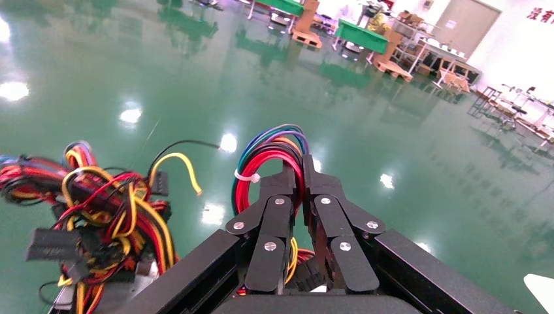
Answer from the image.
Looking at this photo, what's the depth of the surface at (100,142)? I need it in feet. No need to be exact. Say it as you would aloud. Five feet.
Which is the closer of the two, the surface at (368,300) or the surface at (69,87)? The surface at (368,300).
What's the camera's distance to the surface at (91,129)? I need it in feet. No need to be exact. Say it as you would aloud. Six feet.
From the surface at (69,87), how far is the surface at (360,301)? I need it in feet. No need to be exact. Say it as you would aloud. Eight feet.
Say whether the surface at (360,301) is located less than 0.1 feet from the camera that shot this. No.
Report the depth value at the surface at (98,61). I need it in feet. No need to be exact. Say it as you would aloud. Seven feet.
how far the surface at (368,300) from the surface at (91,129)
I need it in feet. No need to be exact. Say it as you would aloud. Seven feet.
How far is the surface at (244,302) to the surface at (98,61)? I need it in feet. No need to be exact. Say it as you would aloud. Nine feet.
